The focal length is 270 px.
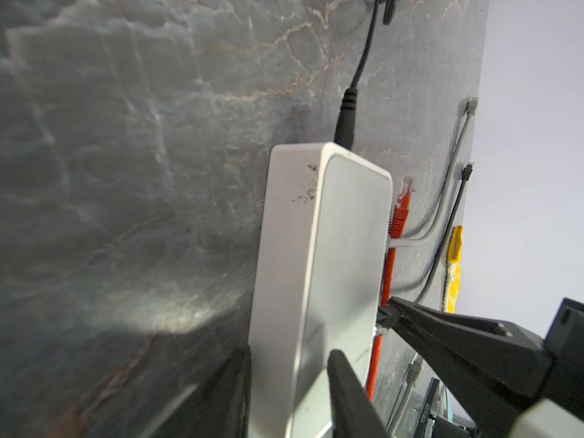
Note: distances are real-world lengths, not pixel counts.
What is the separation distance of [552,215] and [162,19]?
759mm

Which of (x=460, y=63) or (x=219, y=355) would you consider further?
(x=460, y=63)

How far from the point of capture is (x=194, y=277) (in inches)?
3.10

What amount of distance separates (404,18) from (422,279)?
259 millimetres

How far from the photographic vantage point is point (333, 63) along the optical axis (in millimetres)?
121

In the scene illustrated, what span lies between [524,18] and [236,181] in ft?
2.441

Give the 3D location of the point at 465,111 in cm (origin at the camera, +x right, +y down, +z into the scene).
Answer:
(27.1, -15.8, 43.1)

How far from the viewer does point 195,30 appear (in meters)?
0.069

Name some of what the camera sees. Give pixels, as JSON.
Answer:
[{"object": "black power plug", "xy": [345, 120]}]

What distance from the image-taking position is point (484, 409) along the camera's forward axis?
0.455 ft

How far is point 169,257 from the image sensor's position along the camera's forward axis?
0.072 metres

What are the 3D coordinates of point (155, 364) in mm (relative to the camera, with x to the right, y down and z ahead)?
(-37, 37, 72)

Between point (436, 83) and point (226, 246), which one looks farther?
point (436, 83)

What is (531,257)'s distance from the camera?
0.603 m

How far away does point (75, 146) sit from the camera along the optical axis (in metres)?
0.053

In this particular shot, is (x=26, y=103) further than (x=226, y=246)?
No

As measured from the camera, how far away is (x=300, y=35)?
0.102 metres

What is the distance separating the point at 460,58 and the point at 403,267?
0.907 ft
